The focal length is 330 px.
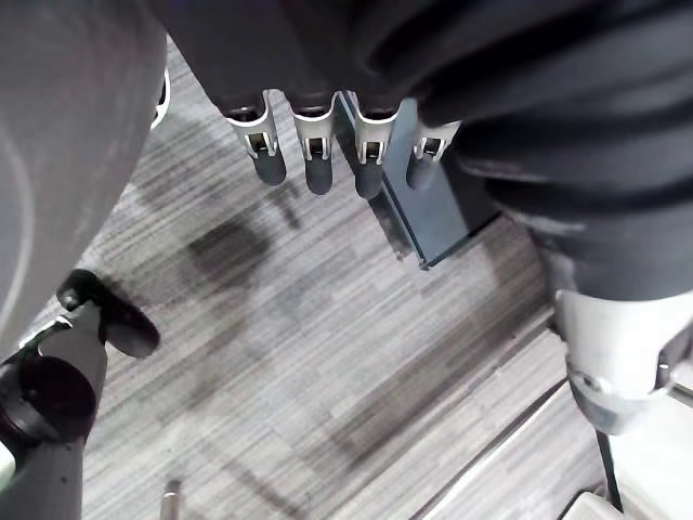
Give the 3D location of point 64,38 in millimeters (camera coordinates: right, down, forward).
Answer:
(-76, -61, 86)

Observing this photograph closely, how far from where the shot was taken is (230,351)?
648 mm

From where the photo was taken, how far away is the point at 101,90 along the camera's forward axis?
105mm

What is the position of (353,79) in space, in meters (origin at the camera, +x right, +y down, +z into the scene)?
(0.000, -0.044, 0.077)

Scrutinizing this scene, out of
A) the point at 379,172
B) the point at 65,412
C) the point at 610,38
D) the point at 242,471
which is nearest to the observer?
the point at 610,38

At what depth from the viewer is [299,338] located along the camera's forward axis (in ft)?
2.259

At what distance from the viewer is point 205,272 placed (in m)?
0.596

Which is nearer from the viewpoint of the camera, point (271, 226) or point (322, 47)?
point (322, 47)

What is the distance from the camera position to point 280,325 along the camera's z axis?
0.669m

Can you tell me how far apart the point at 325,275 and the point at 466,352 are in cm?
43.9

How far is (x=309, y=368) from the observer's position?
0.713 m

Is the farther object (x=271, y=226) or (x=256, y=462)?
(x=256, y=462)

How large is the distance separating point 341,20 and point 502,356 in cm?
97.3

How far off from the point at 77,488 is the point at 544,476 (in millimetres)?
1333

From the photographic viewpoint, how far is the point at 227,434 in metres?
0.689

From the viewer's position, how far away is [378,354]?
2.507 feet

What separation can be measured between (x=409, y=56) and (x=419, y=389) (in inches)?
33.60

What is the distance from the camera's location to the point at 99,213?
141 mm

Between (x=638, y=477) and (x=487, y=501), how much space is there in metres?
0.523

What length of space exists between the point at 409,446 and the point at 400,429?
6.8 centimetres

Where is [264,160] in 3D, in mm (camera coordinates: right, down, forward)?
(-39, -47, 142)

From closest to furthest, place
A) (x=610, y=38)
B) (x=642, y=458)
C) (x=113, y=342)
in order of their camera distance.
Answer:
(x=610, y=38) < (x=113, y=342) < (x=642, y=458)

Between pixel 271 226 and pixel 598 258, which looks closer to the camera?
pixel 598 258
